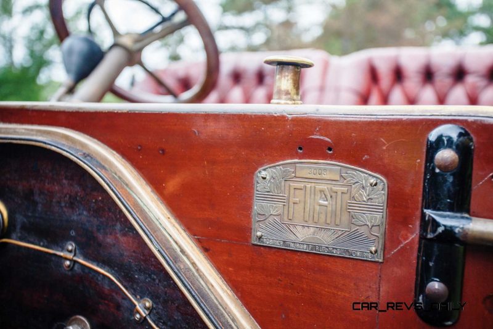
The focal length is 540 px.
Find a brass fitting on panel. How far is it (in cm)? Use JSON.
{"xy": [287, 78], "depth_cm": 48.2}
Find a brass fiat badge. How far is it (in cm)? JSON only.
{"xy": [320, 209], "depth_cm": 43.4}
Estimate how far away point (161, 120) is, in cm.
49.1
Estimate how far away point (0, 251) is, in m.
0.56
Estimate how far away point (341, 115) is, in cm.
43.0
